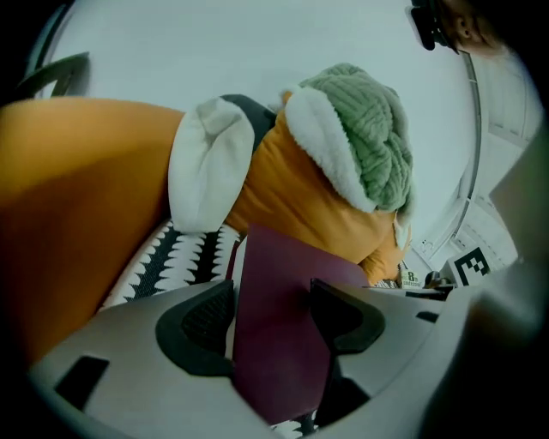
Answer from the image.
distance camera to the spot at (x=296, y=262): 12.2 cm.
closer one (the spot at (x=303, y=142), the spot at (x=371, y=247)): The spot at (x=303, y=142).
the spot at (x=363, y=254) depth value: 32.1 cm.
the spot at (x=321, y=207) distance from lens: 23.8 cm.
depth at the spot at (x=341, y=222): 25.3 cm.
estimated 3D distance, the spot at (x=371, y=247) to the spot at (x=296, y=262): 34.5 cm.
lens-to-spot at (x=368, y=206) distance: 22.5 cm.
